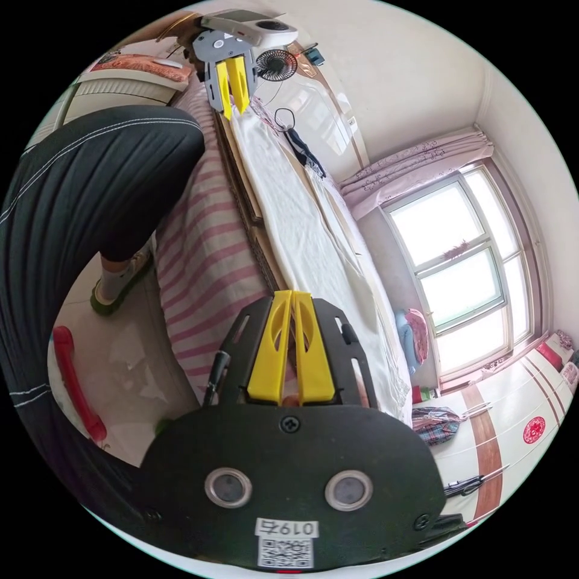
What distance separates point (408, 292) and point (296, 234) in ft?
8.317

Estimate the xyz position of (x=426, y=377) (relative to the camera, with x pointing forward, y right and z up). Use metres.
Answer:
(2.082, 2.236, -1.307)

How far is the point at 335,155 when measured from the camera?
5.498 ft

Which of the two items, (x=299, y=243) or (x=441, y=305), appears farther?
(x=441, y=305)

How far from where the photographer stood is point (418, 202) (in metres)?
2.095

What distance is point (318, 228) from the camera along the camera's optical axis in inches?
17.85

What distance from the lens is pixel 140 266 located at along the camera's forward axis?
1.998ft

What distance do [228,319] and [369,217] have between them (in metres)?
2.661

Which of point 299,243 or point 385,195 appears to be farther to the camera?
point 385,195

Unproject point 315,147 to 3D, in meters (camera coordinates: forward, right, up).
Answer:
(1.453, 0.276, 1.675)

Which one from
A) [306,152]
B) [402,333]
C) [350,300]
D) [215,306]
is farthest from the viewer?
[402,333]

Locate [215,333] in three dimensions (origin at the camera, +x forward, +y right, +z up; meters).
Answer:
(0.281, -0.132, -0.062)

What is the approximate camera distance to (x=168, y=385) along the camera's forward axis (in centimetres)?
61.9

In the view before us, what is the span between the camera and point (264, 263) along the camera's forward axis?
0.829 feet

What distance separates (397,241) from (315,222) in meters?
2.339

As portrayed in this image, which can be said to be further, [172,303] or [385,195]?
[385,195]

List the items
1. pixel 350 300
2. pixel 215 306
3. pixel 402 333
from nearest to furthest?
1. pixel 215 306
2. pixel 350 300
3. pixel 402 333

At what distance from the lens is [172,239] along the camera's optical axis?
0.323 metres

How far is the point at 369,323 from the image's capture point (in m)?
0.473

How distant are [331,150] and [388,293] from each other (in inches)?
82.60

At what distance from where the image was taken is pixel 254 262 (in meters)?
0.256

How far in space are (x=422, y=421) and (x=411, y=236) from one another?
2648 millimetres

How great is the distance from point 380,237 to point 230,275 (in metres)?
2.581
